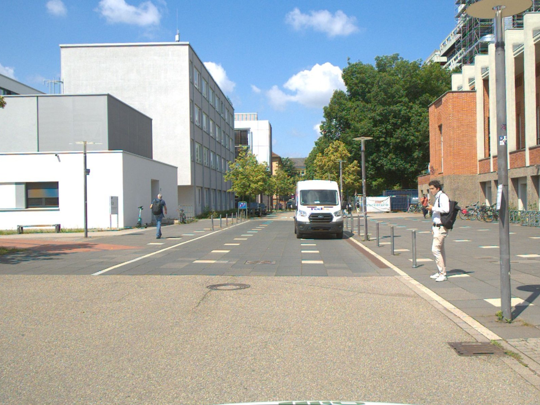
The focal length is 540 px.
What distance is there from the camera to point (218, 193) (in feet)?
232

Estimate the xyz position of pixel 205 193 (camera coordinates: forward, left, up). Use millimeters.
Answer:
(60684, 7159, 944)

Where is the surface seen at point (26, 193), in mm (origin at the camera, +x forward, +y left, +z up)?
(33273, 14593, 537)

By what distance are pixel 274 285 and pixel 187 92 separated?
44253 mm

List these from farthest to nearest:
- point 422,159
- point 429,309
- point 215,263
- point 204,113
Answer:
point 422,159 → point 204,113 → point 215,263 → point 429,309

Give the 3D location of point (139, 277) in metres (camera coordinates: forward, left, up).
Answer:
(11.15, 2.64, -1.44)

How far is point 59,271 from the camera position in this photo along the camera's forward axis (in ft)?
40.3

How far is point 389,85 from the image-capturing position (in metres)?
68.8

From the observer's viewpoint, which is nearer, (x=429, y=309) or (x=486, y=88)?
(x=429, y=309)

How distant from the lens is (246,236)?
80.1 feet

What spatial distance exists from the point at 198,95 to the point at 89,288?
4869 cm

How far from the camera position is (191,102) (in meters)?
53.7

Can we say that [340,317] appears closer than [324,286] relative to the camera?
Yes

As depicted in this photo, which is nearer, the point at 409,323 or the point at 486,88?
the point at 409,323

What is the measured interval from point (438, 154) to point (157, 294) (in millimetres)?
38108

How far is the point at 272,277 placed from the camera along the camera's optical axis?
10979 mm

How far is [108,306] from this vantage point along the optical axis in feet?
26.5

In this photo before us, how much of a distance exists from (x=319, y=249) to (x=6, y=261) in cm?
887

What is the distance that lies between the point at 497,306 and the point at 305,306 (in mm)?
2706

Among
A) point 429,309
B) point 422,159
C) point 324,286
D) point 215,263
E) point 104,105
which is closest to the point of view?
point 429,309

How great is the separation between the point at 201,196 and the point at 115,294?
4954cm

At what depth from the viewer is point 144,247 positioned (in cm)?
1856

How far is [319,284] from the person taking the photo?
33.0ft
